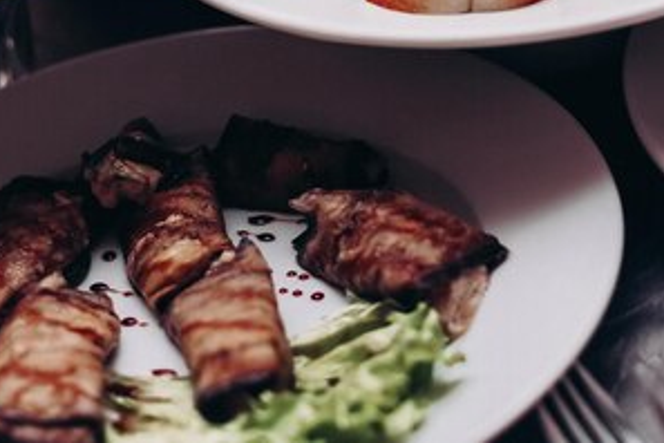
Q1. The meat roll at pixel (399, 251) is how far from the camera? Answer in a sentence.
A1. The camera sees the meat roll at pixel (399, 251) at a depth of 0.721 m.

Q2. what is distance of the spot at (651, 209) to the camera
Answer in a sentence.
A2. Measured from the camera, the spot at (651, 209) is 0.779 m away.

Q3. Tell me how far it is between the meat roll at pixel (399, 251) and the spot at (226, 283). Answer in a sentence.
A3. The segment joining the meat roll at pixel (399, 251) and the spot at (226, 283) has a length of 0.055 m.

